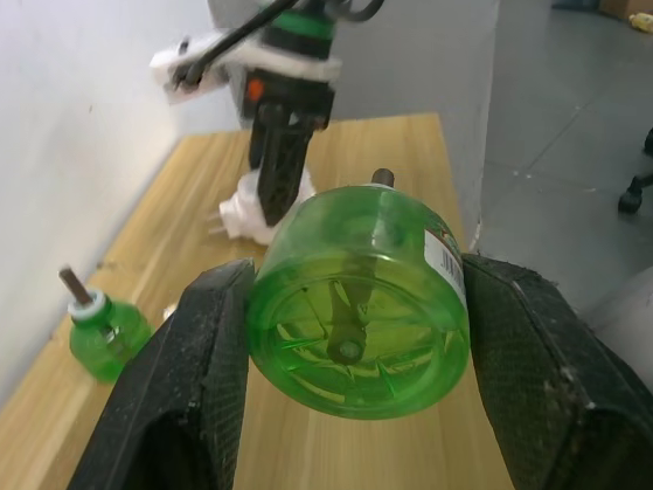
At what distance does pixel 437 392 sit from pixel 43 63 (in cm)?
35.7

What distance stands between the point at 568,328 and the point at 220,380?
0.050m

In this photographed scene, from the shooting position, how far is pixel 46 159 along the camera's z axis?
12.54 inches

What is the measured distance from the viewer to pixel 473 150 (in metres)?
0.840

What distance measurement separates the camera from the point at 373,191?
101 millimetres

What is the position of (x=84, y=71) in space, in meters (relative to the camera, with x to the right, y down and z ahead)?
(-0.196, -0.140, 0.365)

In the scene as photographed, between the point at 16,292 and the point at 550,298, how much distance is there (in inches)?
12.49

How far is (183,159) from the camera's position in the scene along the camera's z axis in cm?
48.1

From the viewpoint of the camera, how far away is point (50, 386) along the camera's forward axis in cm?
28.3

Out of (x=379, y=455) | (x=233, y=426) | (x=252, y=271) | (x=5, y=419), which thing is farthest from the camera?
(x=5, y=419)

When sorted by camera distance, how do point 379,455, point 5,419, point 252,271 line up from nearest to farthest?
point 252,271, point 379,455, point 5,419

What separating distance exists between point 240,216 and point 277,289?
0.256 meters

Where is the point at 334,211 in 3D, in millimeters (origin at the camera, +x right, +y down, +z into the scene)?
(2, -7, 95)

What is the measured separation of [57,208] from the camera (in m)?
0.327

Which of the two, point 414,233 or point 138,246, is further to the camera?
point 138,246

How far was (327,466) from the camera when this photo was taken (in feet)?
0.717

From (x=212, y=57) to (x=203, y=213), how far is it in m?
0.171

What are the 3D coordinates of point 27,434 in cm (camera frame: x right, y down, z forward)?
(-17.0, 10.8, 26.1)

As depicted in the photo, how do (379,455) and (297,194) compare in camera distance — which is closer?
(379,455)

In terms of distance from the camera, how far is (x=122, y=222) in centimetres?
40.3

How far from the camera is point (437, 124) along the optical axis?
45.4 cm

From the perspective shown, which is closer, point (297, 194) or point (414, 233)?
point (414, 233)
